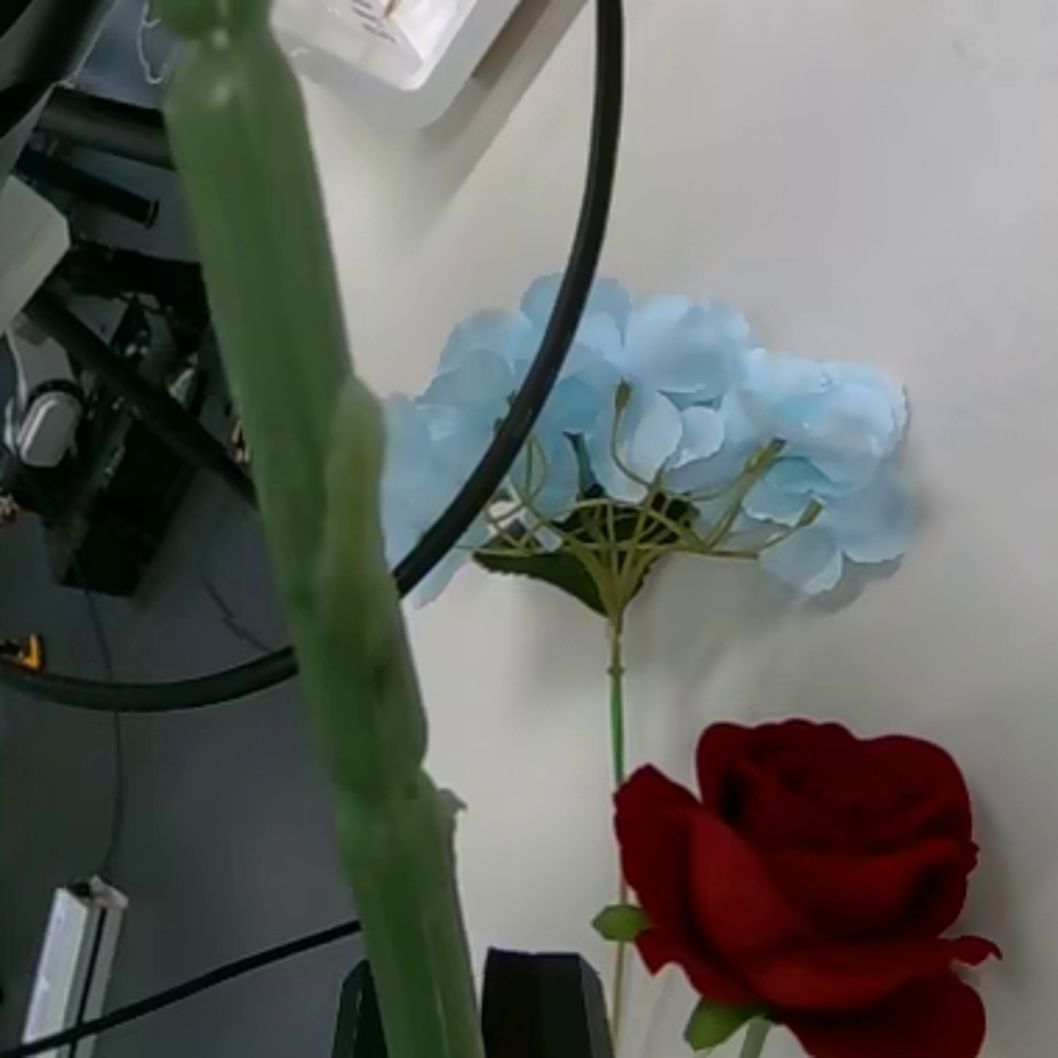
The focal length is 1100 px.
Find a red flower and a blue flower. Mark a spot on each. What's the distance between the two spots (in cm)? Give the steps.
Red flower: at (828, 886), depth ≈ 24.0 cm
Blue flower: at (661, 427), depth ≈ 31.6 cm
Gap across the image ≈ 10.5 cm
Depth gap = 31.6 − 24.0 = 7.6 cm
Total distance = √(gap across the image² + depth gap²) = √(10.5² + 7.6²) = 13.0 cm
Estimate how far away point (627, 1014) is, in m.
0.345
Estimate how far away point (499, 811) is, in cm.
41.5
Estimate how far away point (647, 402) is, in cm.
31.7
